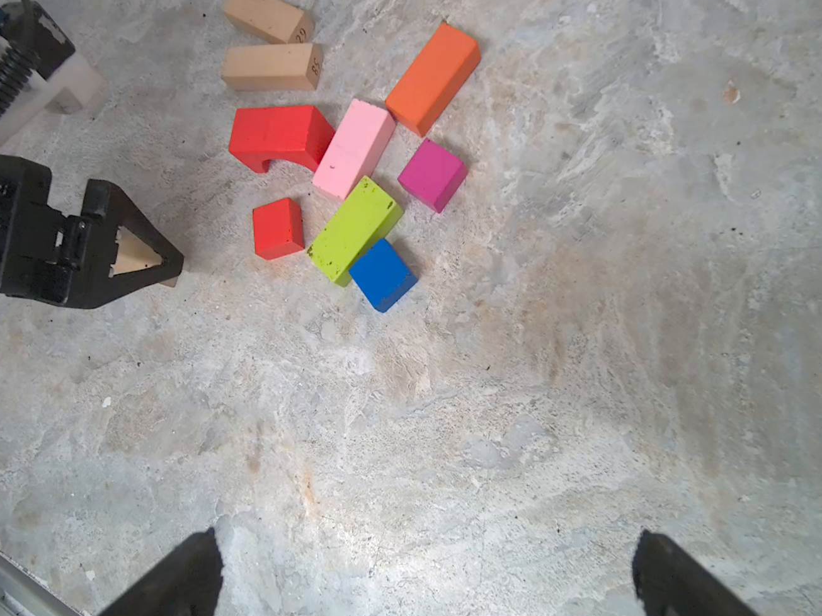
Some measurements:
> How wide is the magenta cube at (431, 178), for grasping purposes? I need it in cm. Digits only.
3
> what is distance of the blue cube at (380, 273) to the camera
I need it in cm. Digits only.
25
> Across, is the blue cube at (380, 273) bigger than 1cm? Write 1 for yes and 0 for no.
1
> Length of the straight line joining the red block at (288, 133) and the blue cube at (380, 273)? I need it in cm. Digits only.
11
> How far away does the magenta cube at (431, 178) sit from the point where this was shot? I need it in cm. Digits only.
25
